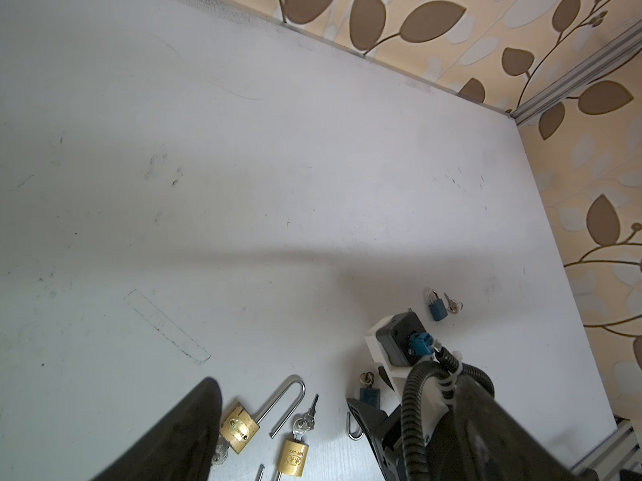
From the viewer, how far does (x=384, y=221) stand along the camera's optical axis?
40.4cm

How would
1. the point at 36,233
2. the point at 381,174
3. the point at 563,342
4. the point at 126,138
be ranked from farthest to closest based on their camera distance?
1. the point at 563,342
2. the point at 381,174
3. the point at 126,138
4. the point at 36,233

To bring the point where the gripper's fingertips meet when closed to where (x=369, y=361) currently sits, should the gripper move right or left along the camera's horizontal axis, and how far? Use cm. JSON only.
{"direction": "right", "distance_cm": 5.5}

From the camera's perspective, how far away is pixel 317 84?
0.428 metres

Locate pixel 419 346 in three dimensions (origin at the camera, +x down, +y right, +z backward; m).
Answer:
(0.082, 0.082, -0.216)

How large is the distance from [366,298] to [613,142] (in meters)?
0.703

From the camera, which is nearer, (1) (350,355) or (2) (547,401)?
(1) (350,355)

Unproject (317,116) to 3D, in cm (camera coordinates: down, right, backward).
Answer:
(-17.6, -0.3, -40.9)

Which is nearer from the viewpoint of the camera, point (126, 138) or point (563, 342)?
point (126, 138)

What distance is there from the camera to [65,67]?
29.1cm

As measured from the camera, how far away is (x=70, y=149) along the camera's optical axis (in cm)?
27.1

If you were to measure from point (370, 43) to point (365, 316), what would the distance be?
1.556 feet

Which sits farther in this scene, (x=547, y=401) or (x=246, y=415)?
(x=547, y=401)

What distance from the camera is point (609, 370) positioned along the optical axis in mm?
564

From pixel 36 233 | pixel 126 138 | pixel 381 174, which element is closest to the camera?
pixel 36 233

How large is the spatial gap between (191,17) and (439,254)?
479 mm

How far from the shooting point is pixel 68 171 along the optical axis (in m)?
0.266

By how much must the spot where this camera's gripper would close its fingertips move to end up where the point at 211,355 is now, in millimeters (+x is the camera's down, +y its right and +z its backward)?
(53, -110, -174)

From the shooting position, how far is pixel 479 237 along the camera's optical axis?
1.606 feet

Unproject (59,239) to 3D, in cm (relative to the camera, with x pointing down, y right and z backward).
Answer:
(-0.1, -22.4, -24.9)

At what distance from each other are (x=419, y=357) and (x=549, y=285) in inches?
20.55

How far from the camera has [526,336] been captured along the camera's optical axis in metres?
0.465

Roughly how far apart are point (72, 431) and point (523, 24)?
2.744 ft

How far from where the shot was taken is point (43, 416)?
0.215m

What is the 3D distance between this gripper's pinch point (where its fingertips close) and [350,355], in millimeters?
243

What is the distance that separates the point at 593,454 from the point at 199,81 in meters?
0.853

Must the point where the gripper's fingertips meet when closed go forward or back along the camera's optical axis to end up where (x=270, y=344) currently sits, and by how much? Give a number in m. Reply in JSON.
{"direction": "forward", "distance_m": 0.197}
